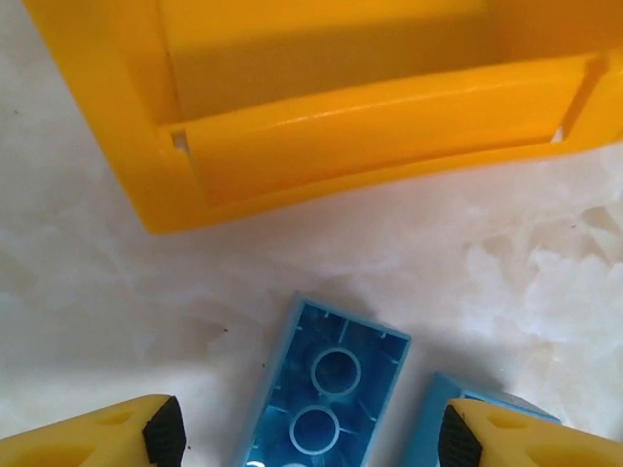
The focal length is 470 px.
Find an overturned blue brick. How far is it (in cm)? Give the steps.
Position in the image: (315, 423)
Opposite edges: (255, 410), (368, 452)
Apparent size = √((368 - 255)² + (452 - 410)²) = 121 px
True size ≈ 3.3 cm
Depth = focal length · true size / apparent size = 470 · 3.3 / 121 = 12.8 cm
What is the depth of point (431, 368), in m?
0.147
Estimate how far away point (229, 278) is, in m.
0.139
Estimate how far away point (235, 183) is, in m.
0.102
